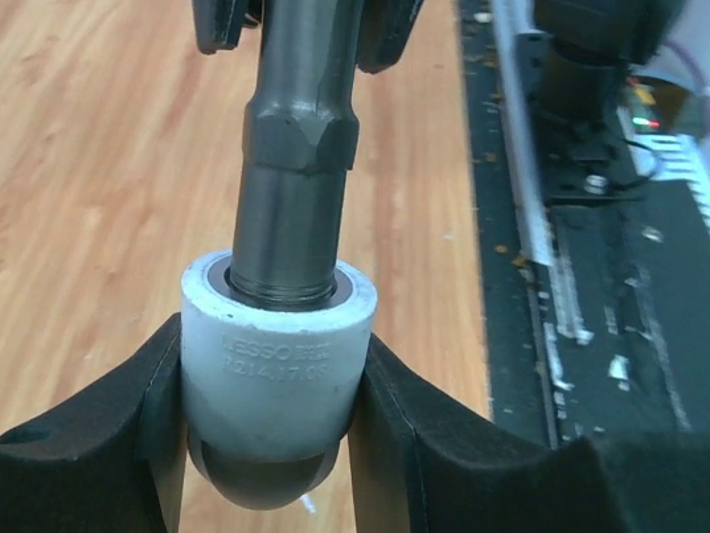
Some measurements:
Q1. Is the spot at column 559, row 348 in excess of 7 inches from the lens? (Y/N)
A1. Y

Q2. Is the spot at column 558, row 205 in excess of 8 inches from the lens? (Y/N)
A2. Y

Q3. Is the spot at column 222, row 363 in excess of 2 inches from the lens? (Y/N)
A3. Y

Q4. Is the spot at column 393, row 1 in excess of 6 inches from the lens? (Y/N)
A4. N

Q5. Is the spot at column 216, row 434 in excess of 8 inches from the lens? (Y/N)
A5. N

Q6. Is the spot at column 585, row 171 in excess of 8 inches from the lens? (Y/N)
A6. Y

